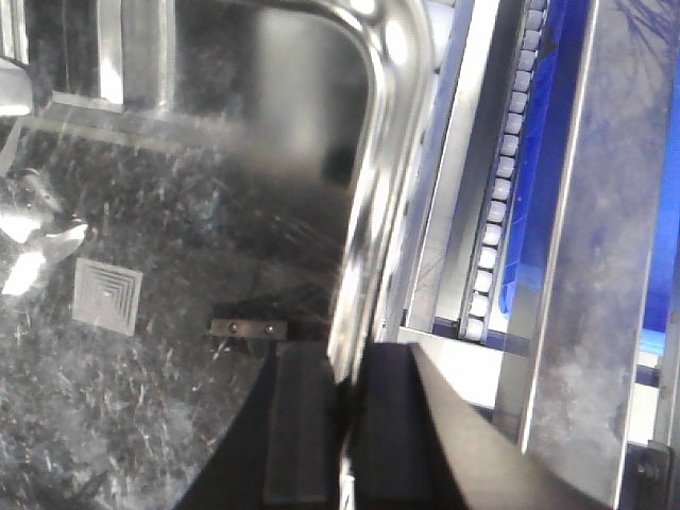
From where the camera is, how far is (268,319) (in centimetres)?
18.3

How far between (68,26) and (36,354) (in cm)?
12.6

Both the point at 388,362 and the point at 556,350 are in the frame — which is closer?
the point at 388,362

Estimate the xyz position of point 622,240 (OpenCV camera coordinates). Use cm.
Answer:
(10.5, 0.1, 19.7)

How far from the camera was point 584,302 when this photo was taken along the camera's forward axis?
19.2 cm

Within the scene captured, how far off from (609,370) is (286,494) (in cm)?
15.6

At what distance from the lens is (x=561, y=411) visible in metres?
0.183

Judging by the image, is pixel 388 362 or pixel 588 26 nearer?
pixel 388 362

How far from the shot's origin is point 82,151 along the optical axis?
0.633 feet

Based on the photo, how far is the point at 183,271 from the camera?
182 millimetres

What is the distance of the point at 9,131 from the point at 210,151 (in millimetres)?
91

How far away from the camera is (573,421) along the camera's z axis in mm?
182

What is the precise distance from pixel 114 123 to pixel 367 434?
15.1 cm

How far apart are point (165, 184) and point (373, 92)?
77 millimetres

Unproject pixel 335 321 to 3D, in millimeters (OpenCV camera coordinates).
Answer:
(-2, 29, 183)

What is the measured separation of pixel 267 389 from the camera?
0.095 metres

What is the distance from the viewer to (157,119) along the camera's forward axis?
178 mm

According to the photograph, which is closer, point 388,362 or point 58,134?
point 388,362

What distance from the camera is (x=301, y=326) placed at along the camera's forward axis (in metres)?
0.184

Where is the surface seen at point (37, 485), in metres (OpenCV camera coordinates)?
(-0.121, 0.100, 0.212)

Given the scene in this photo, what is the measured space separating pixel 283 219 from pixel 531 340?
100 mm
